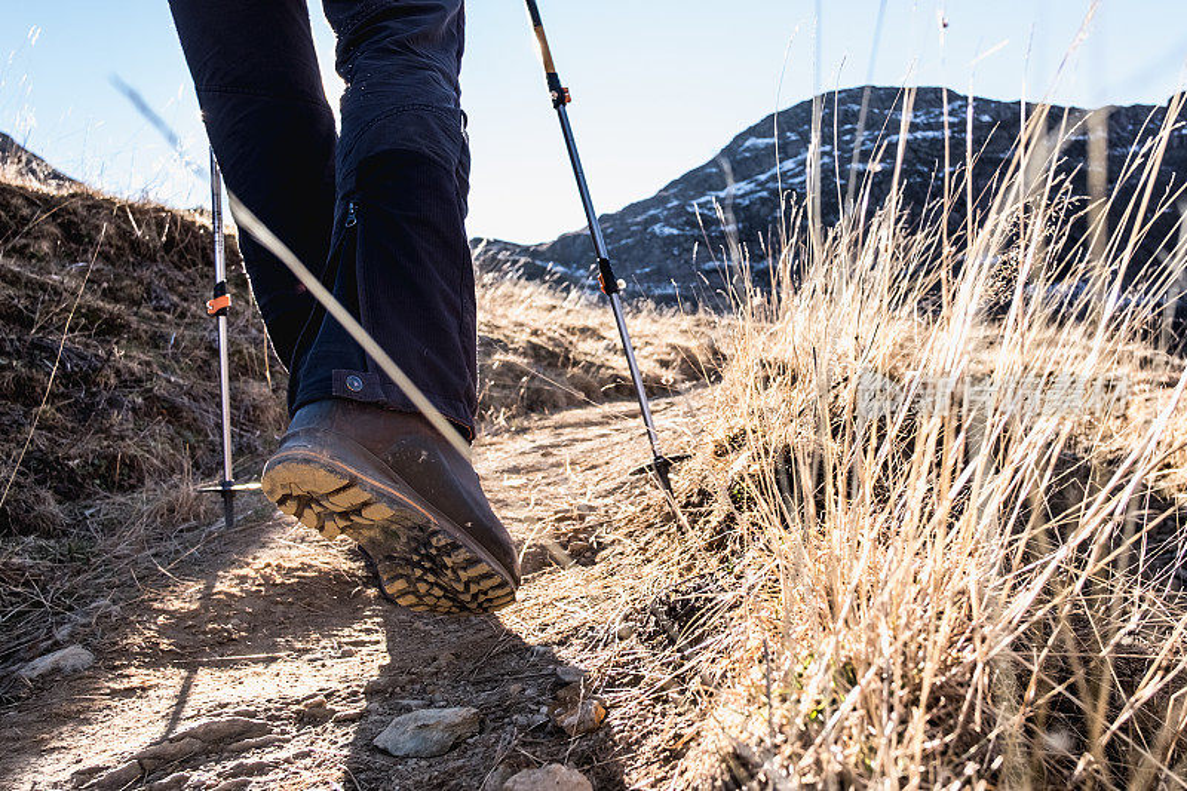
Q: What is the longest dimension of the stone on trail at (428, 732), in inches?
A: That's around 3.6 in.
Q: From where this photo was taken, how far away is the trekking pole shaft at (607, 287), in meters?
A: 1.354 m or so.
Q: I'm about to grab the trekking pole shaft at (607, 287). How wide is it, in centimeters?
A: I'd put it at 1.6 cm.
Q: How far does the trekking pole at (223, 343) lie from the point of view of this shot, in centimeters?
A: It's about 148.4 cm away.
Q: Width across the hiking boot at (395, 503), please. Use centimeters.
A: My estimate is 11.7 cm.
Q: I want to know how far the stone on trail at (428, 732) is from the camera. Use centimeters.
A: It's roughly 73.6 cm from the lens.
